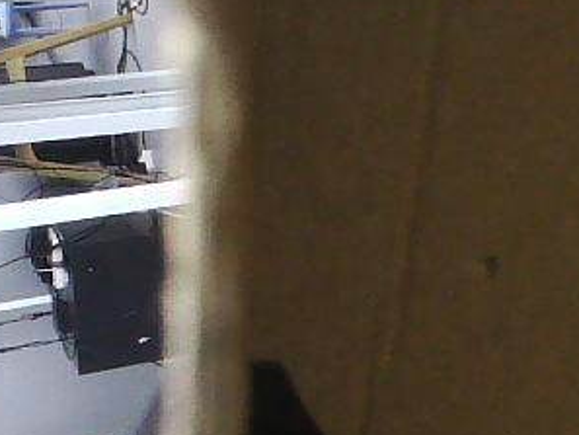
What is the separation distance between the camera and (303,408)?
10.3 cm

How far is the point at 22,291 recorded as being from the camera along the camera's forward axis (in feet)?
8.424

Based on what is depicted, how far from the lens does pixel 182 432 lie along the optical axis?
3.82 inches

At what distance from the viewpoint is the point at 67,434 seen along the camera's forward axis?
2.870 m

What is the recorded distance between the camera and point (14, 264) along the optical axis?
2.525 meters

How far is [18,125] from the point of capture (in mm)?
1805

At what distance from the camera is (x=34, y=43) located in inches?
136.14

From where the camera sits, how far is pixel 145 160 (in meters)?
3.516
